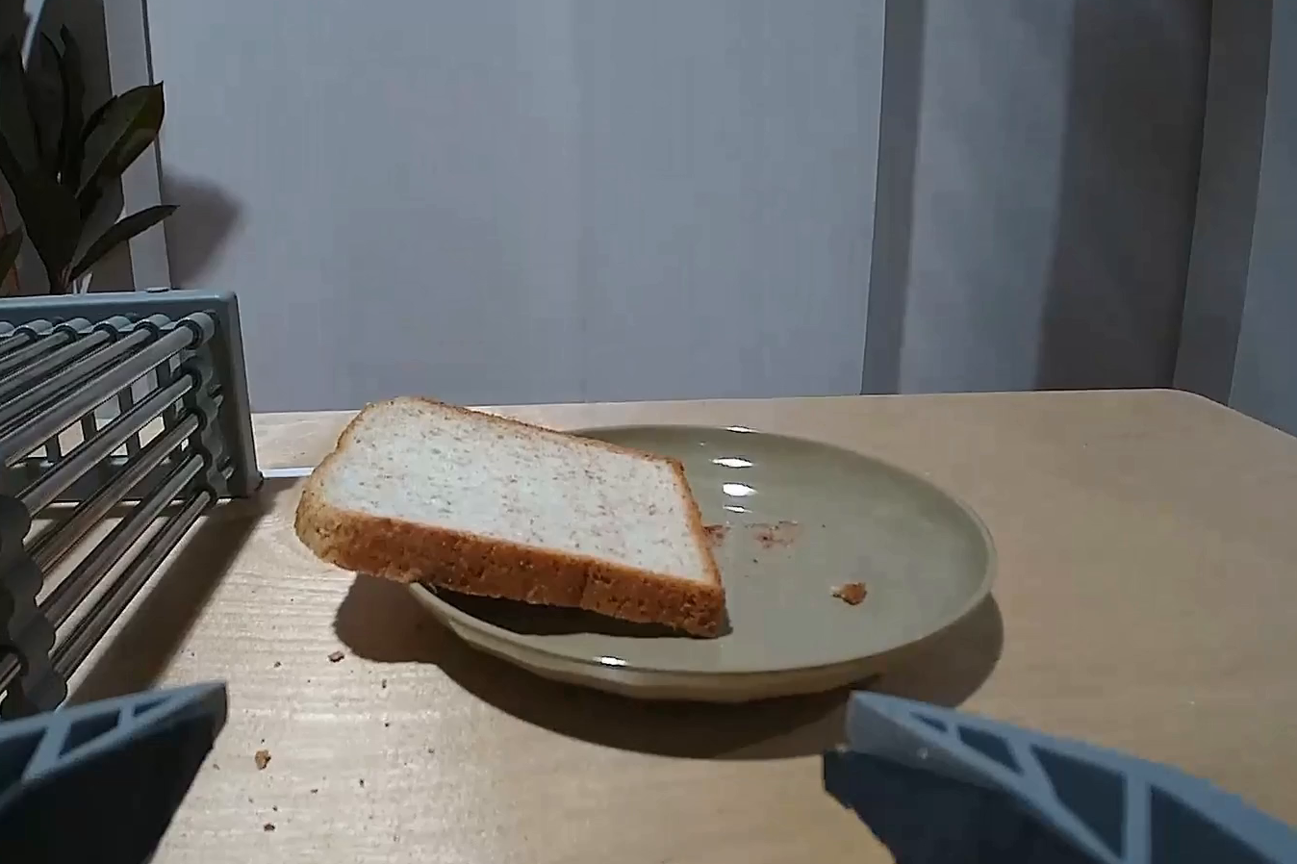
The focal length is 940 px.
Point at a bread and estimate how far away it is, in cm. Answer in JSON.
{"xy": [449, 495], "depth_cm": 29.5}
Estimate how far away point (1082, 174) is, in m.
1.80
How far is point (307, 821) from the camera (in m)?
0.21
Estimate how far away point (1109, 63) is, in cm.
173.2
